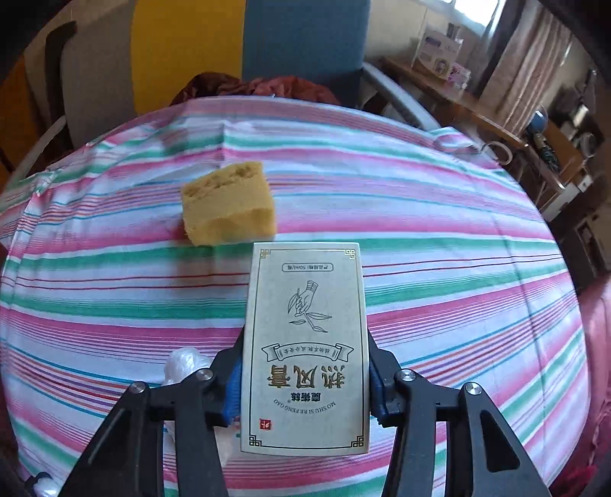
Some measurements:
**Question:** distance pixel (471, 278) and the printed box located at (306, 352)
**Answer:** Approx. 0.189m.

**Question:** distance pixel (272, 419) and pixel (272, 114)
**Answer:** Approx. 0.303m.

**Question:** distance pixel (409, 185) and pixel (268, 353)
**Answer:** Approx. 0.228m.

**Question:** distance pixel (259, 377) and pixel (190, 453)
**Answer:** Approx. 0.043m.

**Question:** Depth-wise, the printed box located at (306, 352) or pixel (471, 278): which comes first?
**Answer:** The printed box located at (306, 352).

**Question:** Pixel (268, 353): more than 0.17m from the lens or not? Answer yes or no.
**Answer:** No.

